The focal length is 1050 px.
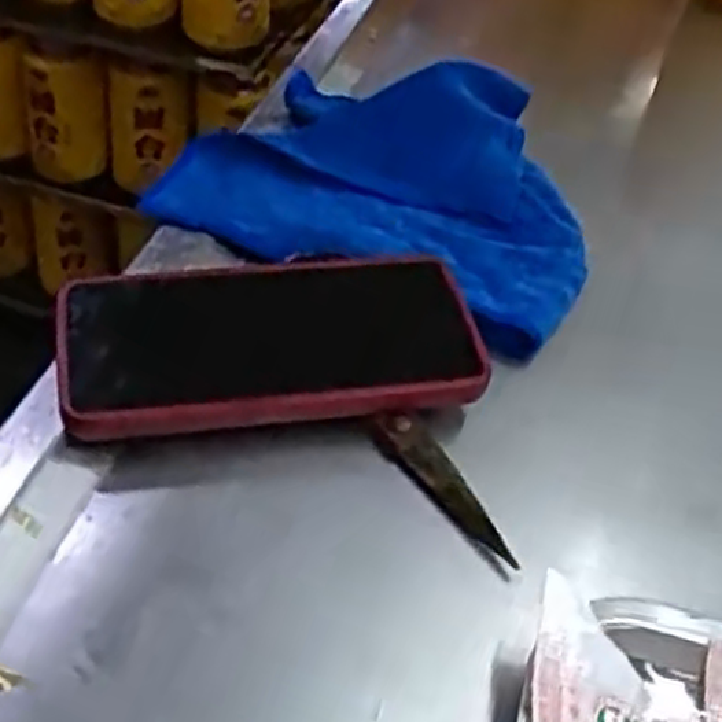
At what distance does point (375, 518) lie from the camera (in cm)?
38.4

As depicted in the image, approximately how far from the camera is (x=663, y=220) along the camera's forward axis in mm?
1337

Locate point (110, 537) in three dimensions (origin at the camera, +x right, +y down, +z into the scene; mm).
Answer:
(-88, 62, 367)

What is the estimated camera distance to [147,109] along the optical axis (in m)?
1.075

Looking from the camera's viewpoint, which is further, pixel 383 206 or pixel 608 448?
pixel 608 448

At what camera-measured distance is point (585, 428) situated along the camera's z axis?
1119 millimetres

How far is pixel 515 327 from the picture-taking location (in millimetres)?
457

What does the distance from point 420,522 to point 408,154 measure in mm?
224

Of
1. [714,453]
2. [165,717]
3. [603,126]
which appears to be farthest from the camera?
[603,126]

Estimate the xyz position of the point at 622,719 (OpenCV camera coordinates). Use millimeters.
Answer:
(81, 111, 331)

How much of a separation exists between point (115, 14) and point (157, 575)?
809 mm

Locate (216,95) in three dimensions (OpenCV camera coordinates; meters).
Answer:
(-0.145, -0.266, 1.040)

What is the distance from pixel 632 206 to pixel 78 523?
3.632 feet

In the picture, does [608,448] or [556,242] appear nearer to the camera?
[556,242]

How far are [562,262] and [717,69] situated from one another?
609mm

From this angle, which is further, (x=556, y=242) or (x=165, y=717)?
(x=556, y=242)

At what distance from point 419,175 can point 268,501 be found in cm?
21.3

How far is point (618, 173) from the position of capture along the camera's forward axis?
1304 millimetres

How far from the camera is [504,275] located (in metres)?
0.494

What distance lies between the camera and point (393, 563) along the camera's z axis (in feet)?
1.219

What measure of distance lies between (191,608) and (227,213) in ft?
0.705

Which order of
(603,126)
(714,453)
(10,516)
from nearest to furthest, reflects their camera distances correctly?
(10,516) < (714,453) < (603,126)

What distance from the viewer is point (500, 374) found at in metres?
1.154
